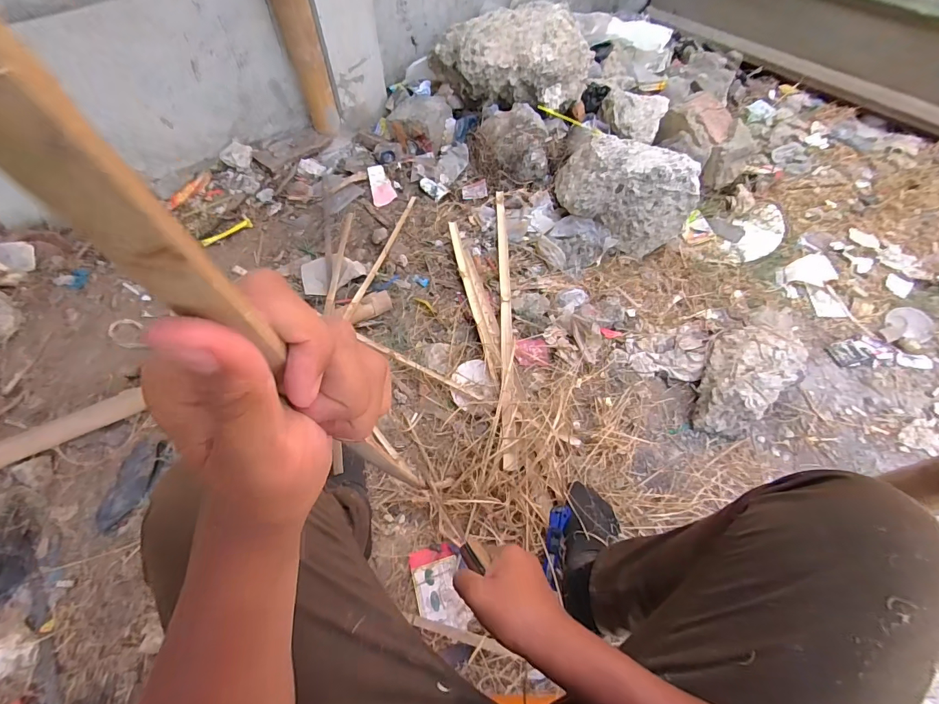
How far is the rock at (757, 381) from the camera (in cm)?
87.8
